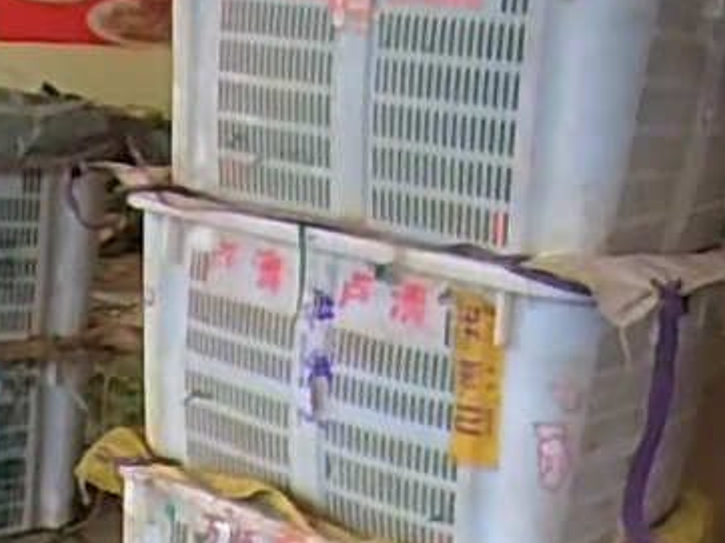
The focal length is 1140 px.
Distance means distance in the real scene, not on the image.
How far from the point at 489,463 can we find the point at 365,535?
202 mm

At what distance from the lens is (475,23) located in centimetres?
124.5

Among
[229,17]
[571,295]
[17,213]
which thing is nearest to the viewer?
[571,295]

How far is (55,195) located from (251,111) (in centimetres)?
82.6

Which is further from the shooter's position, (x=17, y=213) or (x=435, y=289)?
(x=17, y=213)

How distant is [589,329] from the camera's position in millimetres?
1159

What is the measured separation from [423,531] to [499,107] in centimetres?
47.5

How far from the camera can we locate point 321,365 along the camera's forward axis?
133.5 centimetres

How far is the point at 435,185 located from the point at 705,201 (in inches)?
13.88

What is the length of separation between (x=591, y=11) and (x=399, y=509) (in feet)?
1.921

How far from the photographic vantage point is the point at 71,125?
6.980 feet

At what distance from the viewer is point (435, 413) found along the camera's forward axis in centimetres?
123.4

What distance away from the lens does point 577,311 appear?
1144 mm

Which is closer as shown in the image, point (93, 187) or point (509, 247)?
point (509, 247)

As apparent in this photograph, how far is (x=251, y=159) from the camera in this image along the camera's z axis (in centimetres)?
144.5

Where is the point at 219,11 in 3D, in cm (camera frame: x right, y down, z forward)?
(-18.6, -33.9, 148.4)

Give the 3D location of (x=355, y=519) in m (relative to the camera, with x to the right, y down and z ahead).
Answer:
(-0.008, 0.289, 1.336)

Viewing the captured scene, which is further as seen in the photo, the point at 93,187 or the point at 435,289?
the point at 93,187

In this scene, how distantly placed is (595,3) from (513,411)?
428 millimetres

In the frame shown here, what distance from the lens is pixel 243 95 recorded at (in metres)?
1.450

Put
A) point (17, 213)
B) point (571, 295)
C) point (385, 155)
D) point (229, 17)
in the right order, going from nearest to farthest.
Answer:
1. point (571, 295)
2. point (385, 155)
3. point (229, 17)
4. point (17, 213)

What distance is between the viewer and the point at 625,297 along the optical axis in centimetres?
109.8

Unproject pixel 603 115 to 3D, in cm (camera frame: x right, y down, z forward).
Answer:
(24.9, -16.1, 116.1)
